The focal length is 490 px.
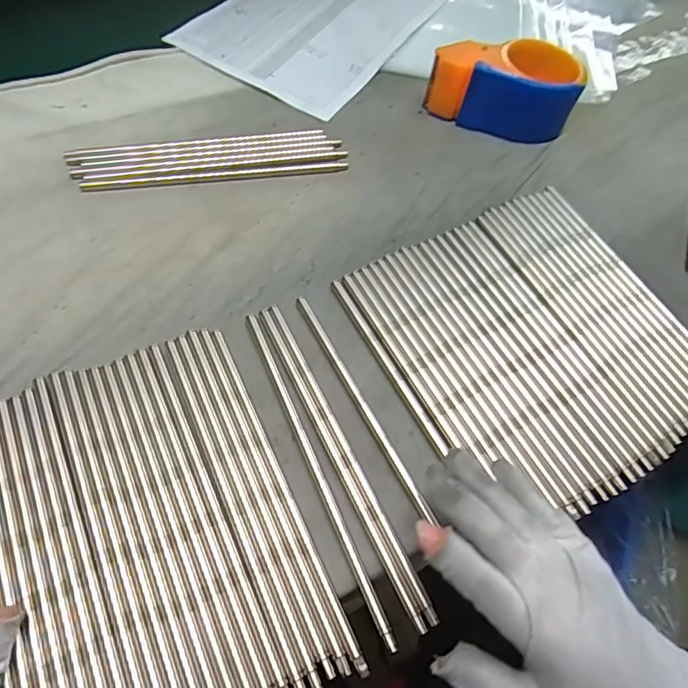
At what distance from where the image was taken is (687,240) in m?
0.430

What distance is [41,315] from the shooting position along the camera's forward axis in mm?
350

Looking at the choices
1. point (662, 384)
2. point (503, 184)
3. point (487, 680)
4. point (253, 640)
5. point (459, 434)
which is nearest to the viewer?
point (487, 680)

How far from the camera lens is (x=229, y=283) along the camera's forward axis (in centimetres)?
37.3

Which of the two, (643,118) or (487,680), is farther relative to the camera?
(643,118)

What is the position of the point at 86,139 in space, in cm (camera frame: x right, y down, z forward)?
(-23.4, -18.6, 44.5)

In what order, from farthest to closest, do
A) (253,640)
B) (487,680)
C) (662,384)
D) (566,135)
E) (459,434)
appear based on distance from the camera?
(566,135), (662,384), (459,434), (253,640), (487,680)

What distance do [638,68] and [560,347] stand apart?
0.421 m

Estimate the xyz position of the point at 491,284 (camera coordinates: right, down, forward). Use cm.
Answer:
(11.6, -4.7, 38.6)

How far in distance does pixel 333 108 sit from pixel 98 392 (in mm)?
348

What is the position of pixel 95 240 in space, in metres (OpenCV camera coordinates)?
(-0.197, -0.082, 0.390)

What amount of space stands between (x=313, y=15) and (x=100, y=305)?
424mm

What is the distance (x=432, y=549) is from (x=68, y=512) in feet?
0.677

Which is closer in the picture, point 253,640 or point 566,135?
point 253,640

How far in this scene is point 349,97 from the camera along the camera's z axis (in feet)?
1.639

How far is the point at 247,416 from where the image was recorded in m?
0.319

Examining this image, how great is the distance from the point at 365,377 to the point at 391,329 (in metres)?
0.043

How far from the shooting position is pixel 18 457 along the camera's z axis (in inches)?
11.71

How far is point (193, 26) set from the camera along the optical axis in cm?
54.2

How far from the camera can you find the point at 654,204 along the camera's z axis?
17.85 inches

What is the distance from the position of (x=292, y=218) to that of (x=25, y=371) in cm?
22.7

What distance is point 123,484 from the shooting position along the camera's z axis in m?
0.292

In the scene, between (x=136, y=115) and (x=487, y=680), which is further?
(x=136, y=115)
